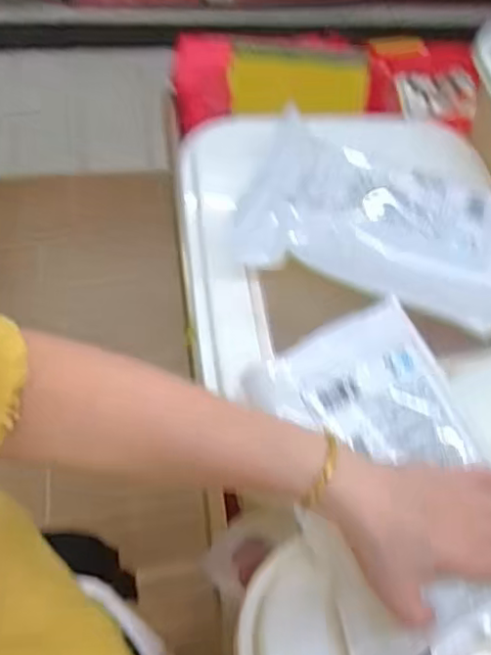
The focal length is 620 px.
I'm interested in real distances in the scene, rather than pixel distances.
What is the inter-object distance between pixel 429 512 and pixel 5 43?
2.408m

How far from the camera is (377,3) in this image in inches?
91.30

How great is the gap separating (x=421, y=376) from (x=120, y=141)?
1.980 metres

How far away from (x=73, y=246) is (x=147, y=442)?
159.6 cm

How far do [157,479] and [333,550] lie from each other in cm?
14.1

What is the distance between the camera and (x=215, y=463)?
1.185 ft

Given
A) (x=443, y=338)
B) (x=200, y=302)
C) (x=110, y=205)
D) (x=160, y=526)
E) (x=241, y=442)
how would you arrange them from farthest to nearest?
(x=110, y=205)
(x=160, y=526)
(x=200, y=302)
(x=443, y=338)
(x=241, y=442)

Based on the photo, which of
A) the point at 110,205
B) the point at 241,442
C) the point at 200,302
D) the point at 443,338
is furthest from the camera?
the point at 110,205

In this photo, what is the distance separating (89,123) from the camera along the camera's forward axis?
221.2cm

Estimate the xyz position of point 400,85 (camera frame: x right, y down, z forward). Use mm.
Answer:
(264, -406, 1046)

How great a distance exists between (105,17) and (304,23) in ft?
2.514

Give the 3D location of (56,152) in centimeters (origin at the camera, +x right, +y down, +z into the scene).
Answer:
(-65.9, -61.2, 229.4)

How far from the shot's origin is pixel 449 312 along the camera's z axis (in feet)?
1.716

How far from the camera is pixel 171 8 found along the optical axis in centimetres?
243.2

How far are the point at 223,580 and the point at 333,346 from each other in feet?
1.045

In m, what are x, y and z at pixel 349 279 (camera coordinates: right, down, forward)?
(0.091, -0.041, 0.529)

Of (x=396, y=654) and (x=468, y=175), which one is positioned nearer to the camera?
(x=396, y=654)

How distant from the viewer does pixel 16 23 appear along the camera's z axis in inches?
95.46

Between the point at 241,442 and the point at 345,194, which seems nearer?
the point at 241,442

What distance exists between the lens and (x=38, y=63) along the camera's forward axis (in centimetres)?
223.1

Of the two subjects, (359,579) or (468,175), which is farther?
(468,175)

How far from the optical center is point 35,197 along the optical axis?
188.0cm

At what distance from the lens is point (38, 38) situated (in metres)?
2.410
